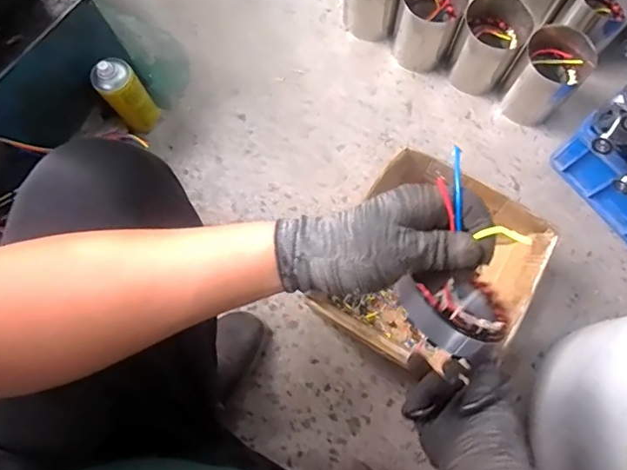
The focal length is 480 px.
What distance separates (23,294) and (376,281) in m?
0.22

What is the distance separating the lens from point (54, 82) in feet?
2.44

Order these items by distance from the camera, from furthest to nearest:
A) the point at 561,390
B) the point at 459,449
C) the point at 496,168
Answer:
the point at 496,168, the point at 561,390, the point at 459,449

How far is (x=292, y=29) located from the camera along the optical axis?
0.98 meters

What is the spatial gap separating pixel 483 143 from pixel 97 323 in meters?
0.79

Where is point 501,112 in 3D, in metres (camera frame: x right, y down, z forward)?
(0.380, -0.248, 0.932)

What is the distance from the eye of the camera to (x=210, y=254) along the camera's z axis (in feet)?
1.16

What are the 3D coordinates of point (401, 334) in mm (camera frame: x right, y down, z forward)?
(151, 168, 824)

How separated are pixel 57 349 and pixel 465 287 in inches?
15.01

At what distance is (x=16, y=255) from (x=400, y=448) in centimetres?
66.8

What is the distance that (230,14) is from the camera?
986 millimetres

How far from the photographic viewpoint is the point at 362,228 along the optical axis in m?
0.33

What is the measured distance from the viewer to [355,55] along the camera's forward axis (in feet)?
3.18

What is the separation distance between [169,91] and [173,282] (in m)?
0.70

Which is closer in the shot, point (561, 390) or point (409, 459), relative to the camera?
point (561, 390)

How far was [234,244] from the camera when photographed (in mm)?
357

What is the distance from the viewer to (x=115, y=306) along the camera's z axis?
1.114 ft

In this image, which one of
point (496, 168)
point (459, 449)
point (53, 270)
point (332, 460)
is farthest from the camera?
point (496, 168)

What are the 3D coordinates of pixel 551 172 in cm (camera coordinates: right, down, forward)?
(46.3, -12.1, 89.7)

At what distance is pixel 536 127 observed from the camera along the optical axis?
0.93 metres

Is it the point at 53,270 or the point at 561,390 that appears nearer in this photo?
the point at 53,270

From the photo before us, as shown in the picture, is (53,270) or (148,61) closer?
(53,270)

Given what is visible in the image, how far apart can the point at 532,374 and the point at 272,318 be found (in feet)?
1.46
